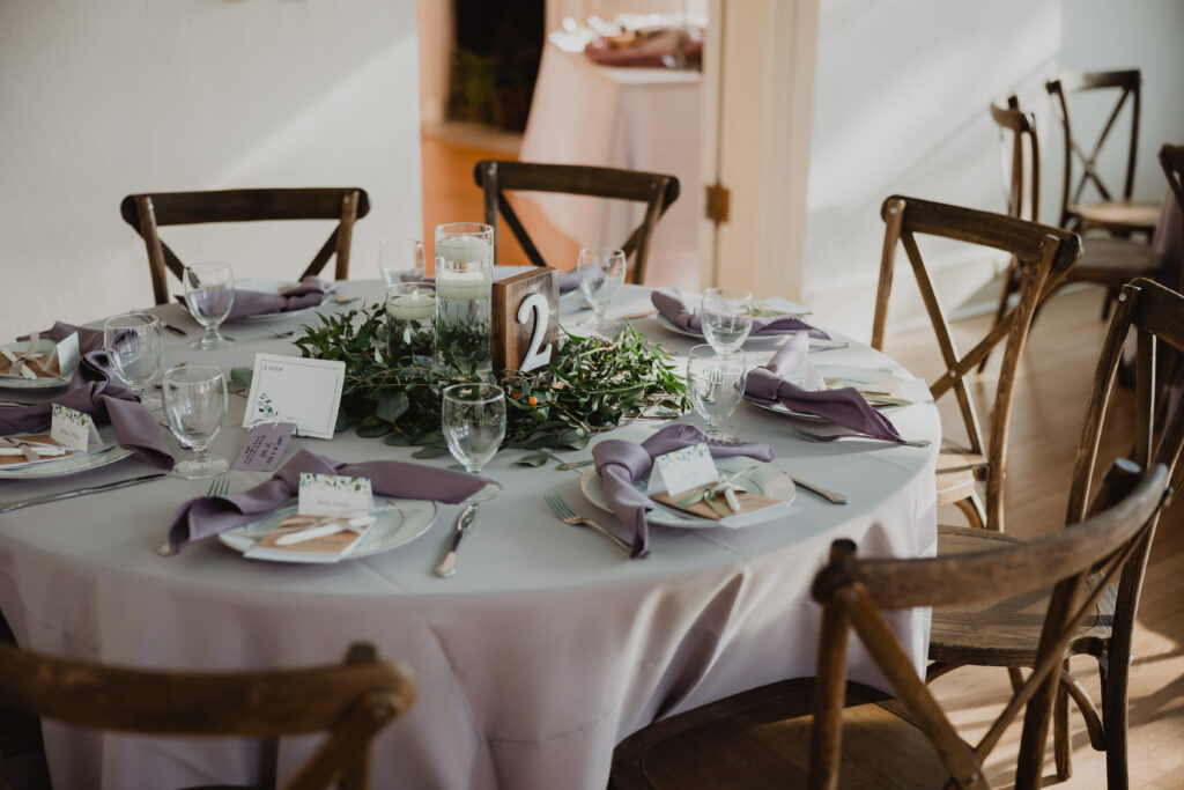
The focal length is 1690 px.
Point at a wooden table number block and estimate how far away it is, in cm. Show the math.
Pixel: (526, 319)
Edge pixels: (516, 369), (537, 268)
Apparent size = sqrt((537 - 516)^2 + (369 - 268)^2) = 103 px
Real size: about 15.5 cm
Depth = focal length * real size / apparent size = 1690 * 15.5 / 103 = 254.3 cm
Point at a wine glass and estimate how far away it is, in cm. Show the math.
Pixel: (475, 427)
Edge pixels: (471, 384), (482, 499)
Apparent size = sqrt((482 - 471)^2 + (499 - 384)^2) = 116 px
Real size: about 15.5 cm
Depth = focal length * real size / apparent size = 1690 * 15.5 / 116 = 225.8 cm
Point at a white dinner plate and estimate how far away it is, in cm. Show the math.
Pixel: (370, 544)
Edge pixels: (217, 539), (434, 523)
Apparent size = sqrt((434 - 217)^2 + (539 - 523)^2) = 218 px
Real size: about 27.8 cm
Depth = focal length * real size / apparent size = 1690 * 27.8 / 218 = 215.5 cm
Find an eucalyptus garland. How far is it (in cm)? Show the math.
Pixel: (533, 397)
Edge pixels: (295, 344), (686, 397)
Apparent size = sqrt((686 - 295)^2 + (397 - 344)^2) = 395 px
Real size: about 59.1 cm
Depth = focal length * real size / apparent size = 1690 * 59.1 / 395 = 252.9 cm
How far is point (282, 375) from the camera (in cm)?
249.3
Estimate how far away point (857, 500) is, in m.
2.288
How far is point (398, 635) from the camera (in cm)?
204.1
